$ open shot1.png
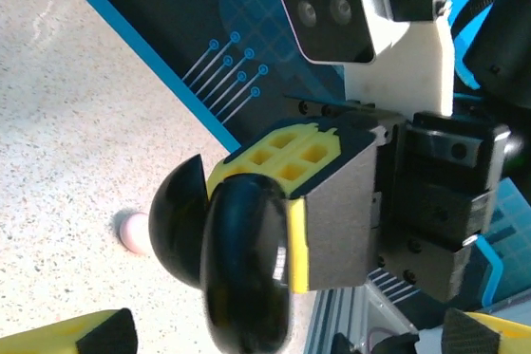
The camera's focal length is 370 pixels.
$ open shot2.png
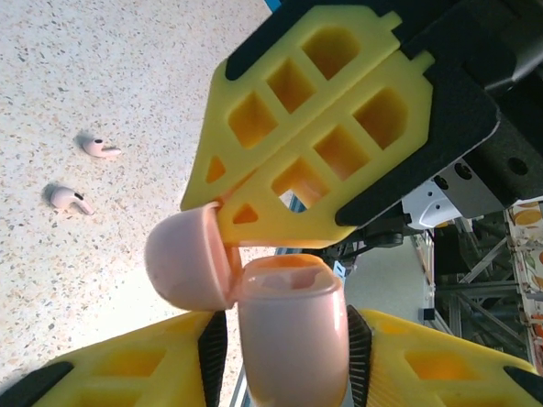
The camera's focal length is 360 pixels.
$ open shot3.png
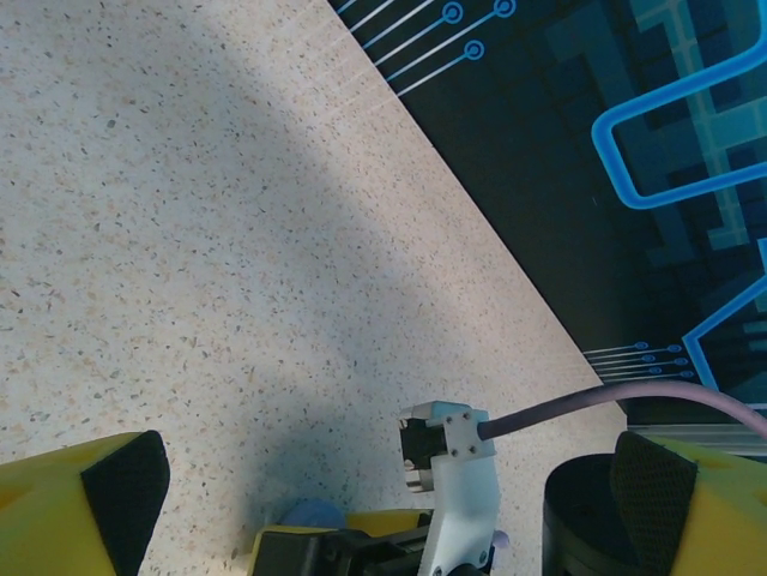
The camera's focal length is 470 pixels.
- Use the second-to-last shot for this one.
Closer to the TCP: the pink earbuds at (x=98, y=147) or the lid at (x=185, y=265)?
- the lid
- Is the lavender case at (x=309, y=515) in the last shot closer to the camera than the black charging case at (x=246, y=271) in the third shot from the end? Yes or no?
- no
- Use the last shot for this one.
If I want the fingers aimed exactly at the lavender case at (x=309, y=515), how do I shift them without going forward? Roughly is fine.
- 5 centimeters left, 17 centimeters down
